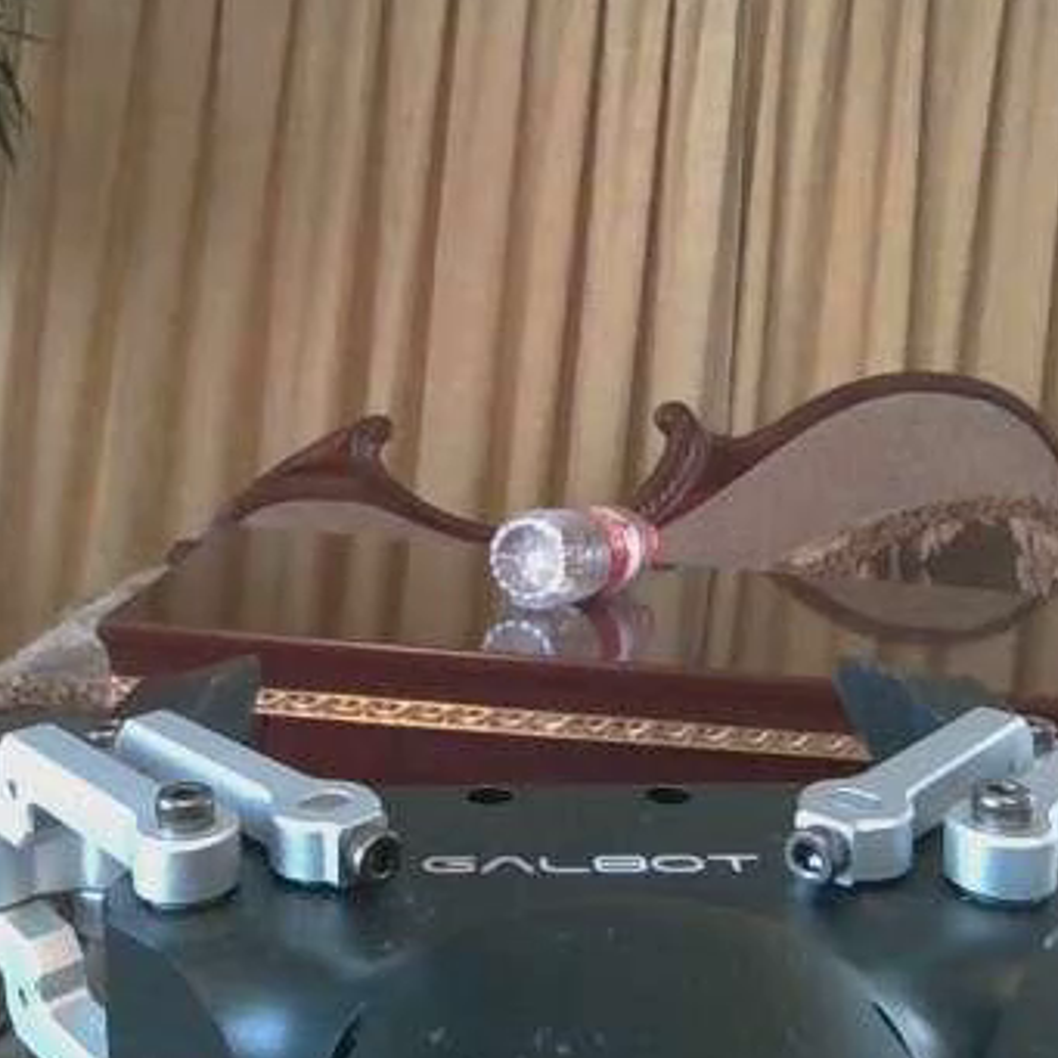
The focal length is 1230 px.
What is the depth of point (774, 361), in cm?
286.9
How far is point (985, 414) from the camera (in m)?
2.306
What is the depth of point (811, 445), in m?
2.296
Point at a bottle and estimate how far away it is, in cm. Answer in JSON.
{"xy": [556, 560], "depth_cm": 75.9}
